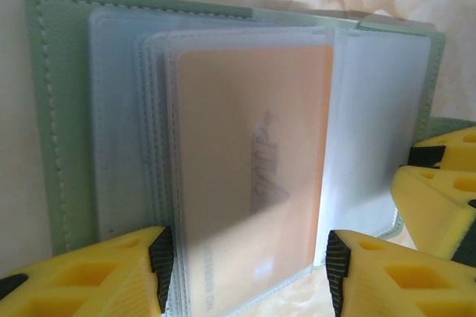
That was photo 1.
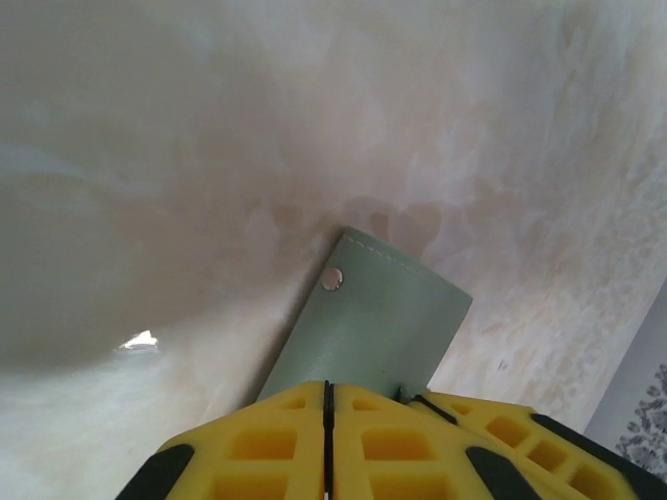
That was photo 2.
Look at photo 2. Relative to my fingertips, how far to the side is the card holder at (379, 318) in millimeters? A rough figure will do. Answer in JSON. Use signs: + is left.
{"left_mm": -15}
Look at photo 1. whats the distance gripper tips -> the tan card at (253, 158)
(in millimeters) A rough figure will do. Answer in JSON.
{"answer_mm": 25}
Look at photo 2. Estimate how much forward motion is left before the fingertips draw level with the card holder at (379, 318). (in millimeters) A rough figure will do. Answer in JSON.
{"answer_mm": 33}
